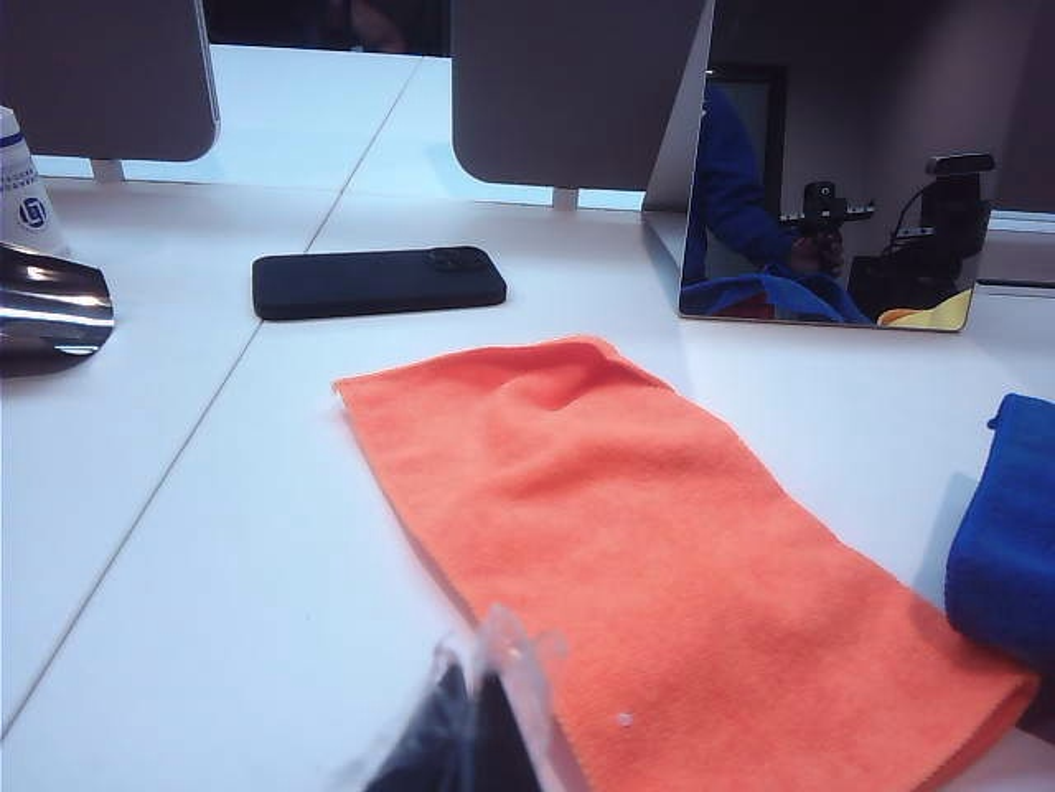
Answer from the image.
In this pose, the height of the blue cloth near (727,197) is 12.5 centimeters.
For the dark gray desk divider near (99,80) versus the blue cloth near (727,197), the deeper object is the dark gray desk divider.
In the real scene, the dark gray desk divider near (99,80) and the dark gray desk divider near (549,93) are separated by 36.2 centimeters, point to point.
